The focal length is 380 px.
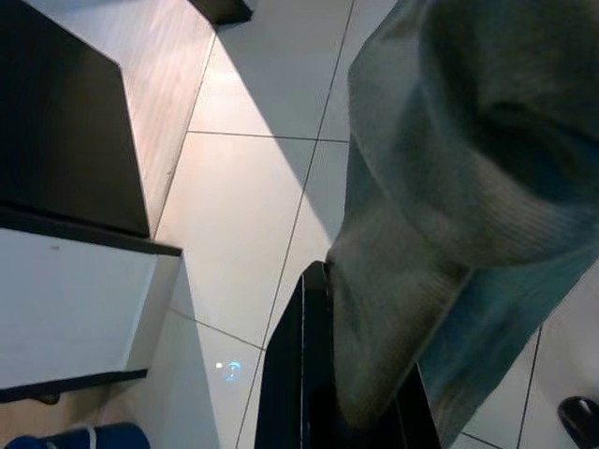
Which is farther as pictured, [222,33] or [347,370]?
[222,33]

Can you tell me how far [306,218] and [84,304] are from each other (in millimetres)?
539

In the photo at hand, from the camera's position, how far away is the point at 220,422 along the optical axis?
2.961ft

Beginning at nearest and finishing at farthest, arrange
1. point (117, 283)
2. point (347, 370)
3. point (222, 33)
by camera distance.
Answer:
point (347, 370) < point (117, 283) < point (222, 33)

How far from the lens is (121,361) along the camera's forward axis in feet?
3.07

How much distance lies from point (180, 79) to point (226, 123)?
25.6 cm

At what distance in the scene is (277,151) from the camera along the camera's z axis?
980 millimetres

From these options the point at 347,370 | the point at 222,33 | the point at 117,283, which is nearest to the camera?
the point at 347,370

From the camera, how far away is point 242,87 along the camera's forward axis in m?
1.06

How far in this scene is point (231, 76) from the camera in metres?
1.09

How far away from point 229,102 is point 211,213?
1.060ft

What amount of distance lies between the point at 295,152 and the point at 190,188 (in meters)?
0.33

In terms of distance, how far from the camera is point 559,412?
64.4 centimetres

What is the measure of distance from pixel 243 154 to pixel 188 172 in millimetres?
185

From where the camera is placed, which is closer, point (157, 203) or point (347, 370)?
point (347, 370)

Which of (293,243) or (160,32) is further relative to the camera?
(160,32)

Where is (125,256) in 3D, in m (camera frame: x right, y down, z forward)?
(-0.421, 0.081, 0.898)

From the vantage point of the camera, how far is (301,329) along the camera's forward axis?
0.07m

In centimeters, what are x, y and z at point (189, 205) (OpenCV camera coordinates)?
(-31.7, -4.9, 106.3)

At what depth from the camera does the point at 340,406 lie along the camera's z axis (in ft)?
0.21

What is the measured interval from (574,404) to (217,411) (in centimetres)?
73.5

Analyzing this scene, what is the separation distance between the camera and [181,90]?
1.16 meters

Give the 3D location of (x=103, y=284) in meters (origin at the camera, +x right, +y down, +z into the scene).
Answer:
(-0.460, 0.143, 0.869)
